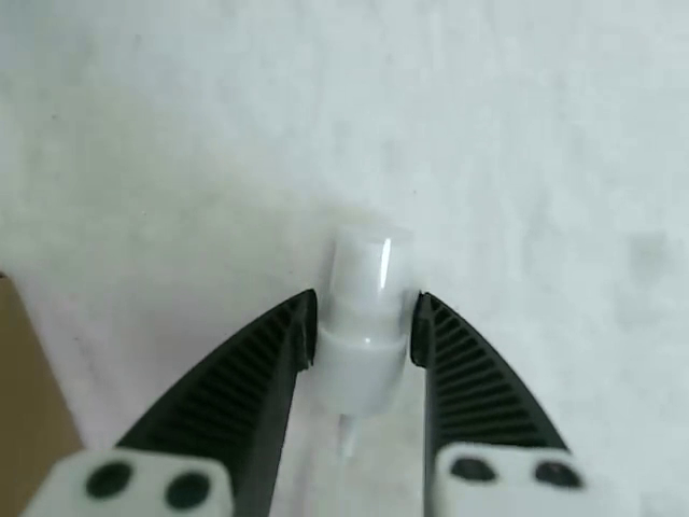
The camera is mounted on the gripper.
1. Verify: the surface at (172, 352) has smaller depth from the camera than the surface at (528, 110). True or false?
False.
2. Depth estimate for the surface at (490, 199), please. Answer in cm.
12.6 cm.
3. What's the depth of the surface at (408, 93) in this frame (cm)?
12.1 cm.
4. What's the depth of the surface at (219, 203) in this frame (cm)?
13.0 cm.
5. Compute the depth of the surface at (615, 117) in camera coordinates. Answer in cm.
11.8 cm.
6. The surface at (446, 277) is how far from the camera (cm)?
13.3 cm.
